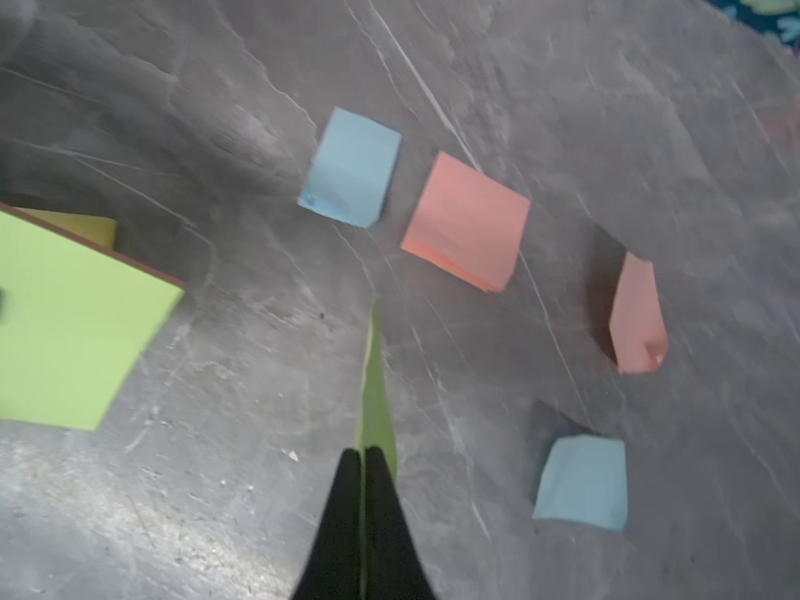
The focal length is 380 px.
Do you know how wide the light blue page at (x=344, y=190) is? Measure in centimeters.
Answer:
5.3 cm.
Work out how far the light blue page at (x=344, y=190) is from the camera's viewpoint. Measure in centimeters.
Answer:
25.1 cm.
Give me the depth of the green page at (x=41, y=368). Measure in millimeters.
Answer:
121 mm.
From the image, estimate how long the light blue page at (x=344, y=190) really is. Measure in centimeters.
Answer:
7.5 cm.
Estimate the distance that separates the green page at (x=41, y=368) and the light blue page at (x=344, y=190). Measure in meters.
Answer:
0.177 m.
